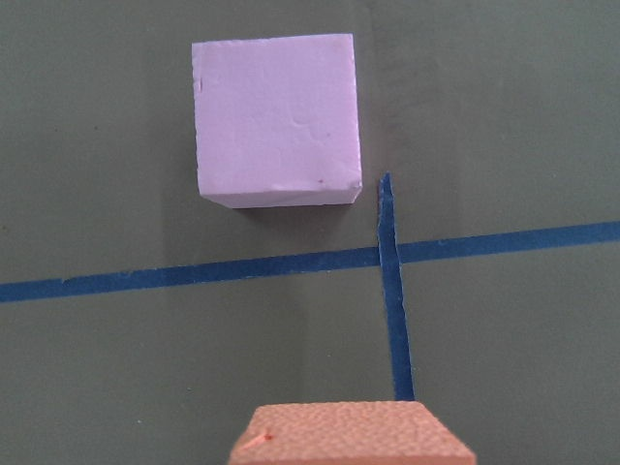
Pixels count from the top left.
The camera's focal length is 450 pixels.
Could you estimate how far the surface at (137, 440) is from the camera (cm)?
22.6 centimetres

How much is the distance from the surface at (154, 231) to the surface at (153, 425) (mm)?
98 millimetres

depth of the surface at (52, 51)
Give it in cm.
23.4 centimetres

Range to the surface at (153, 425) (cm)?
22.6 centimetres

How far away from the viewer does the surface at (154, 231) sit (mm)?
230 millimetres

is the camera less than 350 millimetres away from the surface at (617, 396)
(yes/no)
yes

